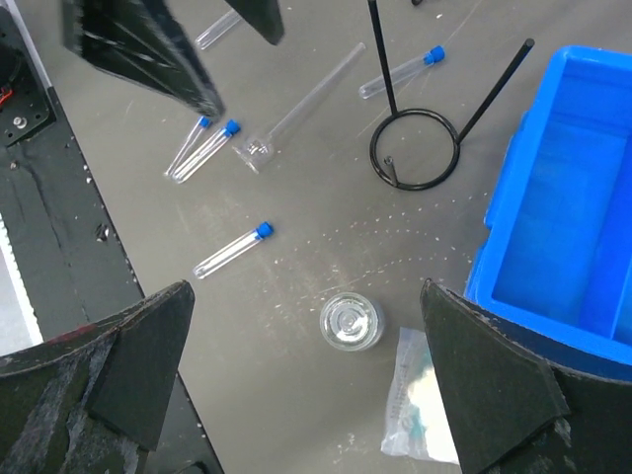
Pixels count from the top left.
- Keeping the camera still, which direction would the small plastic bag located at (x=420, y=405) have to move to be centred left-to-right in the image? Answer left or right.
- Left
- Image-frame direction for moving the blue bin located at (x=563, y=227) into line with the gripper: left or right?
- Left
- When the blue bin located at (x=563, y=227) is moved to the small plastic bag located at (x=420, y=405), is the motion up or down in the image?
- Down
